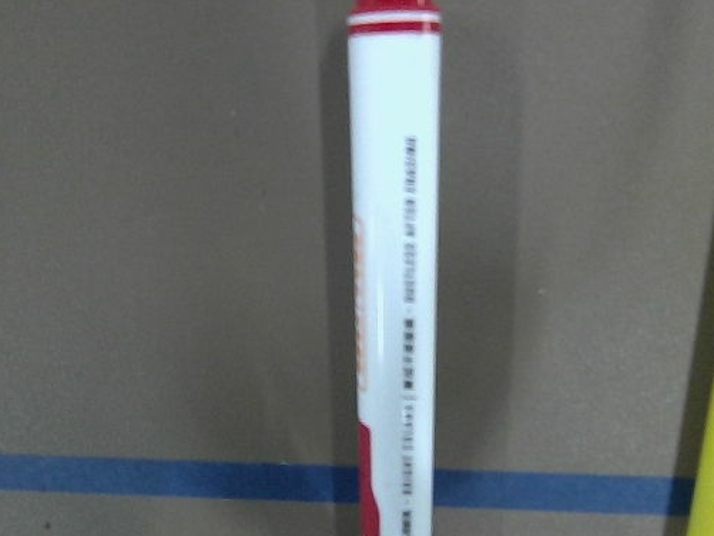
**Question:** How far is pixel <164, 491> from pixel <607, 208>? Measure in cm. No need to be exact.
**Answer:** 12 cm

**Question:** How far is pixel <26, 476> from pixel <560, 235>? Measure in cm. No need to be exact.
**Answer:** 14 cm

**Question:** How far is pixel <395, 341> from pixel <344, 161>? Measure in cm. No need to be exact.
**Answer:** 4 cm

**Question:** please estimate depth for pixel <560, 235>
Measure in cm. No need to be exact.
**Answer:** 13 cm

